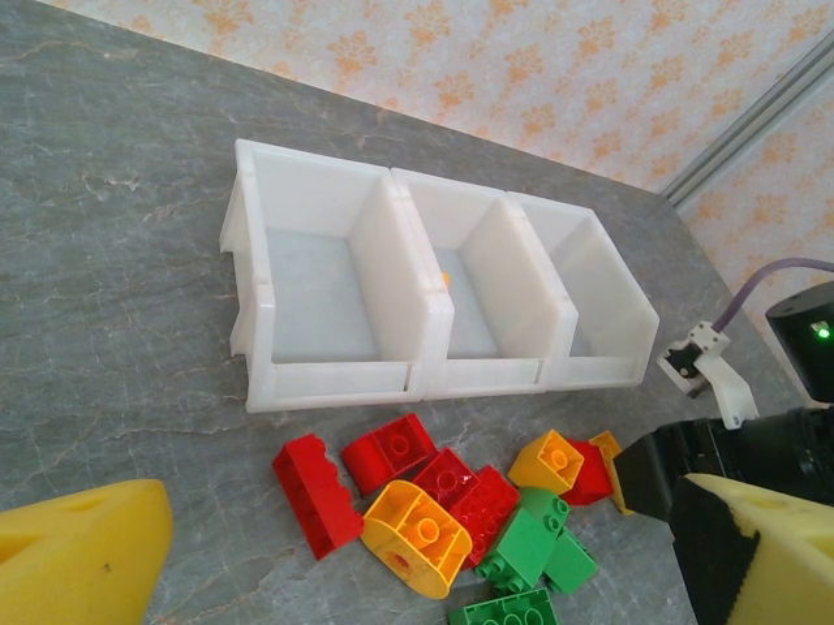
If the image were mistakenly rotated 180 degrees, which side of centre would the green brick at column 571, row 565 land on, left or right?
left
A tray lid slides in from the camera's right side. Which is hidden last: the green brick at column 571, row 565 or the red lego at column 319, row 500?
the red lego
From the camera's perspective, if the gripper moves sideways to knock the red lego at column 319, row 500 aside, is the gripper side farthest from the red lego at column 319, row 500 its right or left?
right
